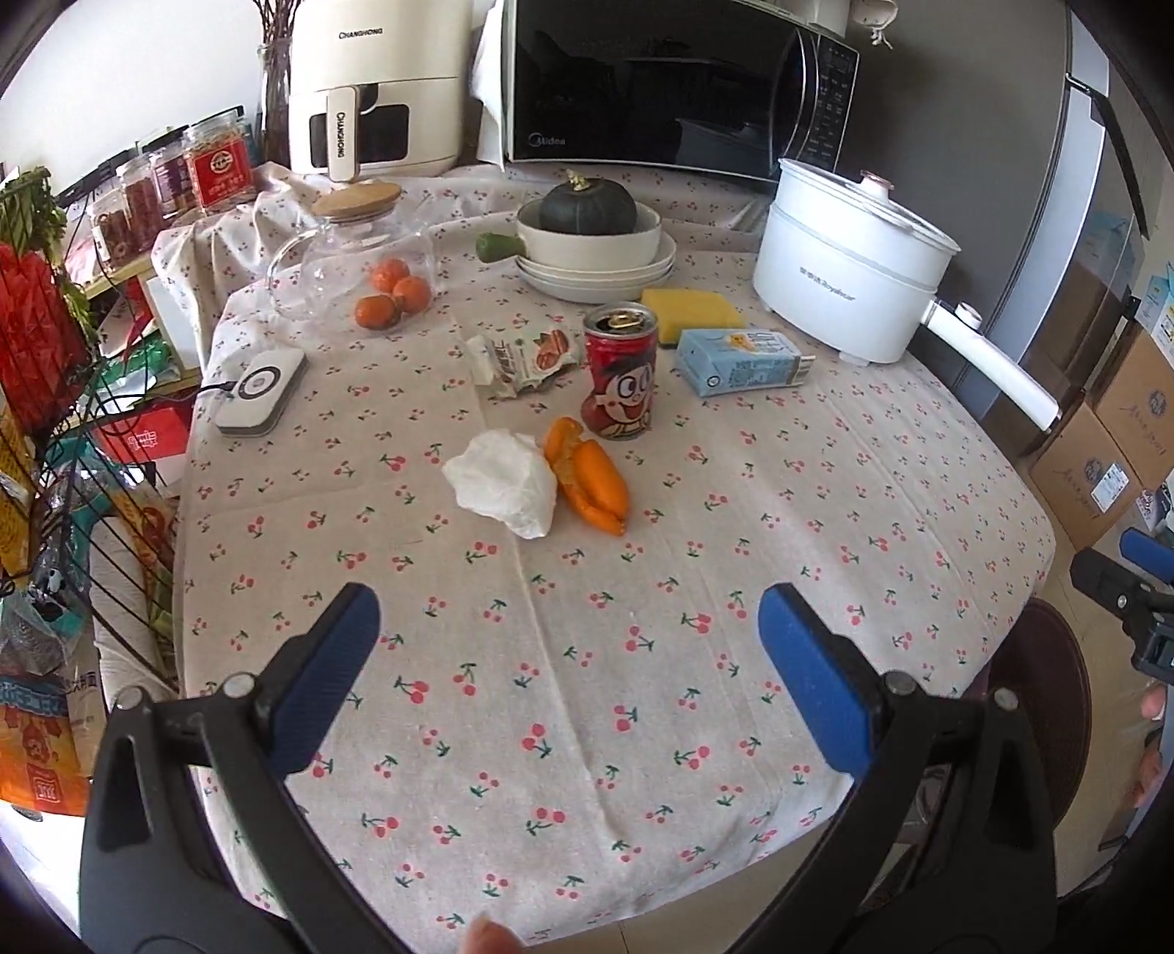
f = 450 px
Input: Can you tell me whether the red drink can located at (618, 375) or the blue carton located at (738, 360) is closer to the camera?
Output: red drink can
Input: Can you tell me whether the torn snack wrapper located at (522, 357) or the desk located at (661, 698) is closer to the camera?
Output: desk
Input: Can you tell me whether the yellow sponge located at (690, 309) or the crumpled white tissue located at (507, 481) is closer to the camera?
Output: crumpled white tissue
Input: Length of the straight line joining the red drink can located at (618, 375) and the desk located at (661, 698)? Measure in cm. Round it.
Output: 19
